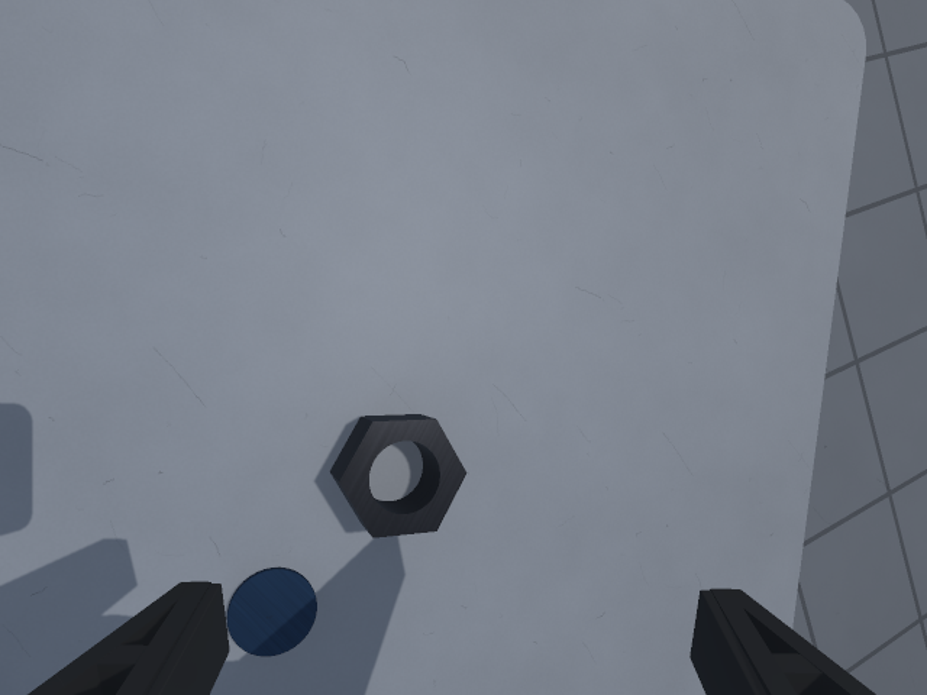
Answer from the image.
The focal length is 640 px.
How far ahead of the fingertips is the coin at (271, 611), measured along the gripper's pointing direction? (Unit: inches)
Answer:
For the fingertips to be even with the coin at (271, 611), the arm must advance 2.5 inches.
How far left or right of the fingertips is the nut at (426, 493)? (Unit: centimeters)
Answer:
The horizontal offset in the image from the tool tip to the nut at (426, 493) is 1.1 centimeters to the left.
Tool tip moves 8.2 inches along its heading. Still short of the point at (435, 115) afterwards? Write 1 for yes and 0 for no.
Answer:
0
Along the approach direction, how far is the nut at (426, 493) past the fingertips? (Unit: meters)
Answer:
The fingertips would draw even with the nut at (426, 493) after a forward move of 0.080 meters.
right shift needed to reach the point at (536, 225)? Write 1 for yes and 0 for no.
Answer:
1
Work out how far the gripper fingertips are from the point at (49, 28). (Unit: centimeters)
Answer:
Straight-line range from the fingertips to the point at (49, 28): 17.6 centimeters.
